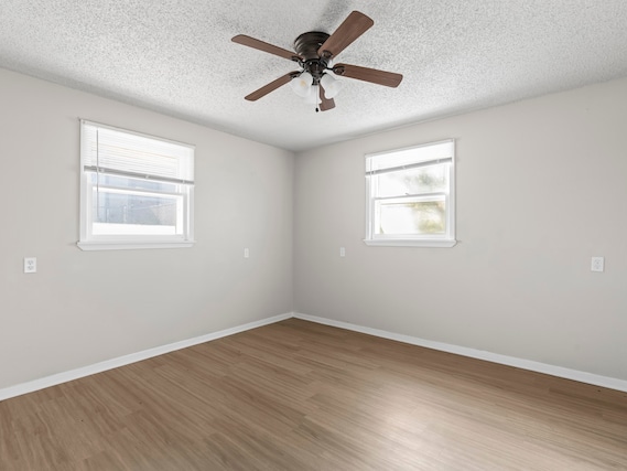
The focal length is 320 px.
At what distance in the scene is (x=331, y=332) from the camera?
13.9 feet

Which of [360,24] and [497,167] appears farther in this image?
[497,167]

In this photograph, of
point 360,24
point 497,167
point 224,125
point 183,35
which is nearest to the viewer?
point 360,24

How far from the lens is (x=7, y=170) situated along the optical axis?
8.36 feet

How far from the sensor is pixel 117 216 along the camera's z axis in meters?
3.21

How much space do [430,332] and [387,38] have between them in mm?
2979

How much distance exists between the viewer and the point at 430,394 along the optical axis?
102 inches

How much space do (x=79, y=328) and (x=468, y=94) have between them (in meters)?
4.14

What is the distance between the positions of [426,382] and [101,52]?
3.64 meters

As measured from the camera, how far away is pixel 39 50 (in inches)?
90.2

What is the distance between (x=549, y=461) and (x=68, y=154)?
415 cm

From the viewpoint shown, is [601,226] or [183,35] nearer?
[183,35]

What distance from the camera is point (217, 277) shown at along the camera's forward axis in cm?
404

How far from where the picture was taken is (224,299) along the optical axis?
13.5 ft

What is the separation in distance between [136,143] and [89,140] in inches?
17.0

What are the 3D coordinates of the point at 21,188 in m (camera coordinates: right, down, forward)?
(-2.38, -0.38, 2.62)

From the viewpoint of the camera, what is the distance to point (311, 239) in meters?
4.85

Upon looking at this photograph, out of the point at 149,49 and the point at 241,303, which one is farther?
the point at 241,303

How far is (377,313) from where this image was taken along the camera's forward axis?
4121 mm

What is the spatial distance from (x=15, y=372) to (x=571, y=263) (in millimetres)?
4763

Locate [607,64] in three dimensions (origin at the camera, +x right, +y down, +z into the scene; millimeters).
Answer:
(2239, -1300, 2474)

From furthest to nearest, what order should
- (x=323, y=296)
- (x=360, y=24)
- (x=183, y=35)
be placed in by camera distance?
(x=323, y=296)
(x=183, y=35)
(x=360, y=24)

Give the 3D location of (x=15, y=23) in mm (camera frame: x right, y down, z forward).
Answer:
(-1860, -1321, 2010)
